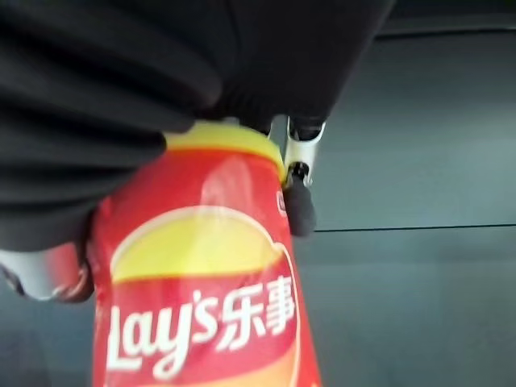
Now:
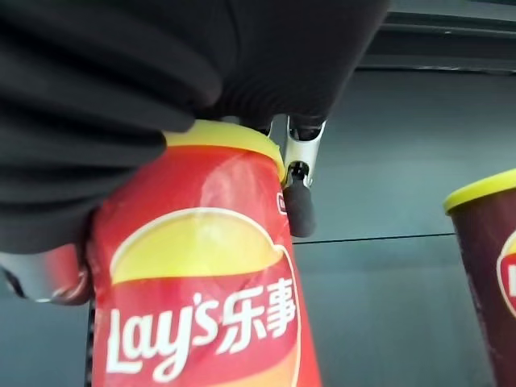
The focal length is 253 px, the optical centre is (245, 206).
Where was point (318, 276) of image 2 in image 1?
[371, 269]
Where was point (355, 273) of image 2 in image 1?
[411, 270]
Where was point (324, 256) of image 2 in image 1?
[378, 250]
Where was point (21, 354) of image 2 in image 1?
hidden
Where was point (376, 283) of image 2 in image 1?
[435, 281]
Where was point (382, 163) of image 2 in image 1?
[452, 152]
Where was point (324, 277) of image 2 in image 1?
[377, 271]
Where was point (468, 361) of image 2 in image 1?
out of view
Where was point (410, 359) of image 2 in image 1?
[467, 362]
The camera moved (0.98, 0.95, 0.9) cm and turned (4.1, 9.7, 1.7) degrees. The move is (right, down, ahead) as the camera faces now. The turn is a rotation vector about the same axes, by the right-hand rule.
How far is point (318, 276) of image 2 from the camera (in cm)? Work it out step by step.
In image 1: (371, 269)
Lens distortion: small
Corrected for the turn = (371, 269) rotated by (-4.1, -9.7, -1.7) degrees = (325, 281)
Parallax in x = 325 - 318 = 7 px, too small to triangulate
Depth ≈ 30.9 cm
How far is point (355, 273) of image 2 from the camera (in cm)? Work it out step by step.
In image 1: (411, 270)
Lens distortion: small
Corrected for the turn = (411, 270) rotated by (-4.1, -9.7, -1.7) degrees = (360, 279)
Parallax in y = 279 - 273 = 6 px, too small to triangulate
Depth ≈ 31.0 cm
